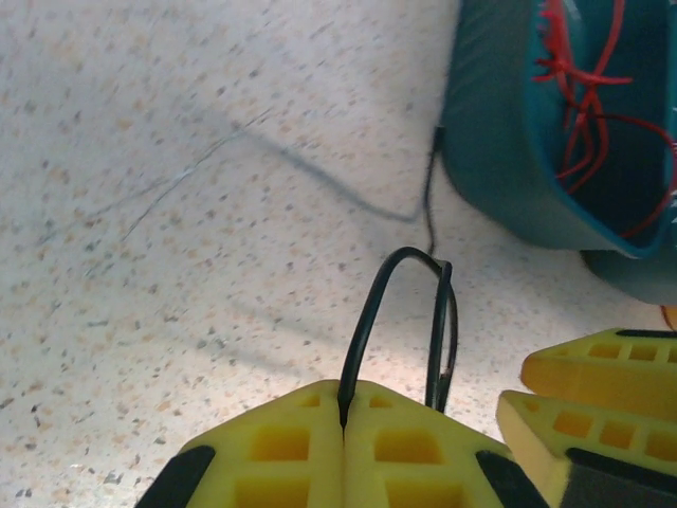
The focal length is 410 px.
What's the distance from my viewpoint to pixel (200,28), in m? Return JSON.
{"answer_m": 0.171}
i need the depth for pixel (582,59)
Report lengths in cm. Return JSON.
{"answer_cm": 34.3}
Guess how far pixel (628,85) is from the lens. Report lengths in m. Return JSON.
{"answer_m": 0.310}
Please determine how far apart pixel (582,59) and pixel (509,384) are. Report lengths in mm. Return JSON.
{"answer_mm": 277}
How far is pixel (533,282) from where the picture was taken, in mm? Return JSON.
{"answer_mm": 290}
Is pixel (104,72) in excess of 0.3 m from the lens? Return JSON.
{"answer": false}
